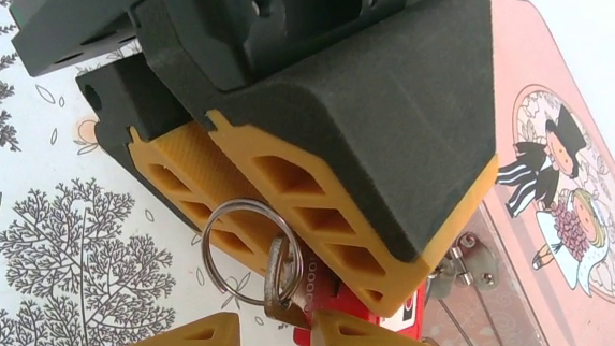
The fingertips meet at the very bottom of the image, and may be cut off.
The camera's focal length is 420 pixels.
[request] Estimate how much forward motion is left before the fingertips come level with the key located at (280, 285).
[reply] 0.6 centimetres
